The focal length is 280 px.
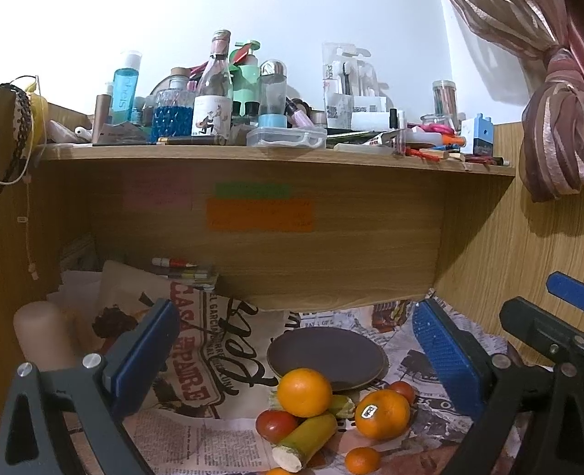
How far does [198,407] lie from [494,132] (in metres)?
0.670

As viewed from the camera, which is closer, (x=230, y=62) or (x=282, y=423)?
(x=282, y=423)

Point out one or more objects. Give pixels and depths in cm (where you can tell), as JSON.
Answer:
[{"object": "beige cylinder", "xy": [43, 337]}, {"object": "knotted curtain", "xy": [565, 145]}, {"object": "wooden shelf", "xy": [279, 157], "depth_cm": 30.4}, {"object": "dark round plate", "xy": [327, 354], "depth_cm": 46.7}, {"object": "yellow-green stick", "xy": [306, 440], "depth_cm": 23.1}]

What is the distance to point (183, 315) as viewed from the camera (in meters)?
0.419

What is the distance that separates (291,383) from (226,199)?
0.351 meters

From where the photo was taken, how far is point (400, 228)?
1.922ft

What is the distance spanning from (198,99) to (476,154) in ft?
1.514

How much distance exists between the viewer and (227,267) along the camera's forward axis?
54.6cm

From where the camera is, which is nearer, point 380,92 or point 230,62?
point 230,62

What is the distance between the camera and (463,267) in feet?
1.692

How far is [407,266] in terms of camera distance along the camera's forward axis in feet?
1.999

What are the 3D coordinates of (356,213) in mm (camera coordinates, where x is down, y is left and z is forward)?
(-49, -132, 563)

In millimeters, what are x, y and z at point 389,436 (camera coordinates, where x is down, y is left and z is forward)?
(238, -113, 257)

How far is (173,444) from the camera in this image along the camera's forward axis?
0.781ft

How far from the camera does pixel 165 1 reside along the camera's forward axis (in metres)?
0.405

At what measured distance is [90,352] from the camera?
13.51 inches

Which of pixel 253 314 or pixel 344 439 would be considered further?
pixel 253 314

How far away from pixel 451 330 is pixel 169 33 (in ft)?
2.132
